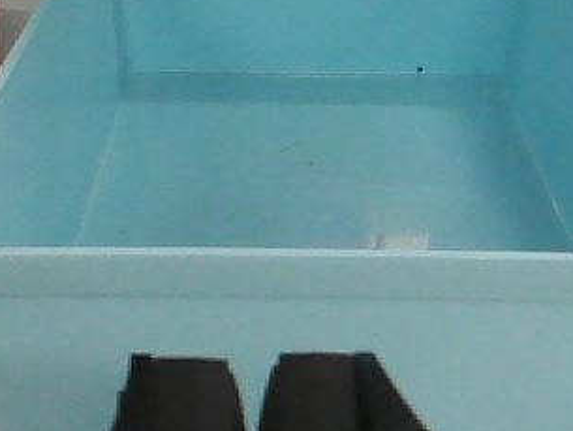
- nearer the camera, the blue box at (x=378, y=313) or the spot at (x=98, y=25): the blue box at (x=378, y=313)
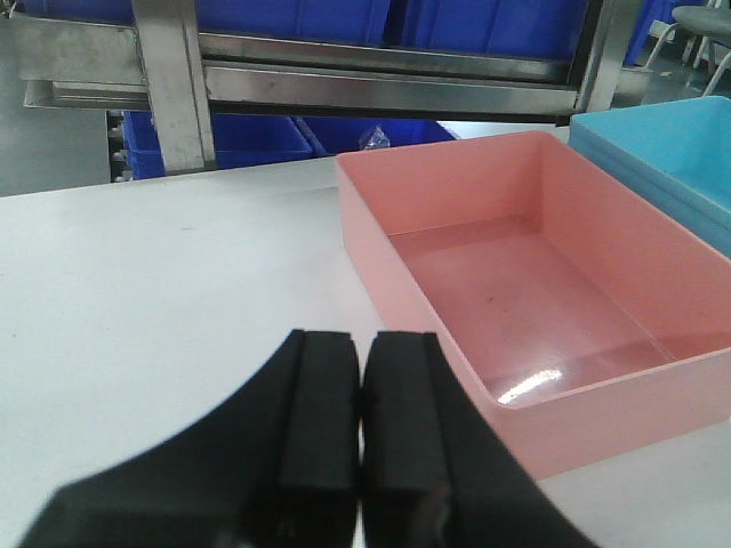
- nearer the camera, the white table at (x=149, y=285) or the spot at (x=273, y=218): the white table at (x=149, y=285)
